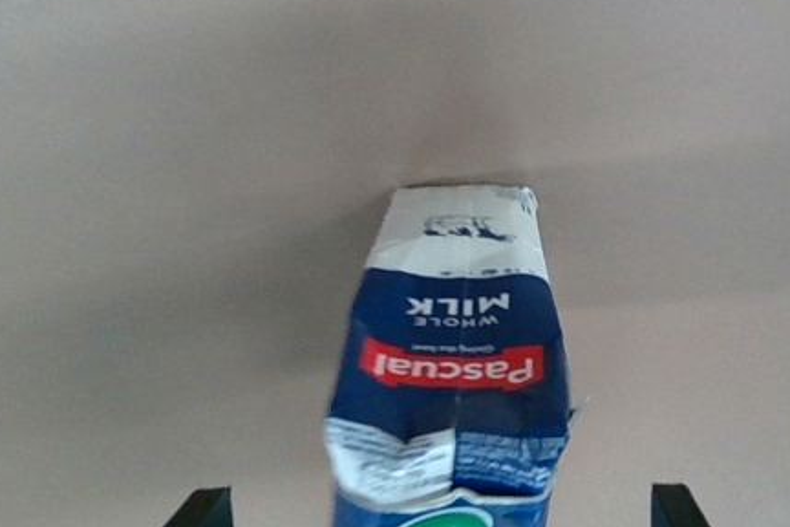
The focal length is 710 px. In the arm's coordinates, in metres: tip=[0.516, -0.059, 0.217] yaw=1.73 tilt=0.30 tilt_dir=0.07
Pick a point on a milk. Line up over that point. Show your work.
Milk: pixel (445, 390)
Spot straight below the gripper: (445, 469)
Offset right in the picture: about -0.002 m
Offset up in the picture: about 0.007 m
Picture right, in the arm's axes = (cos(yaw), sin(yaw)) = (cos(1.73), sin(1.73)) = (-0.159, 0.987)
Picture up, in the arm's axes = (-sin(yaw), cos(yaw)) = (-0.987, -0.159)
Move = offset right * picture right + offset up * picture up = -0.002 * (-0.159, 0.987) + 0.007 * (-0.987, -0.159) = (-0.007, -0.003) m
Goal = tip + move = (0.516, -0.059) + (-0.007, -0.003) = (0.509, -0.062) m
Length of the move = sqrt((-0.007)^2 + (-0.003)^2) = 0.008 m
Lined up before moving (within 0.02 m)? 0.008 < 0.02, so yes
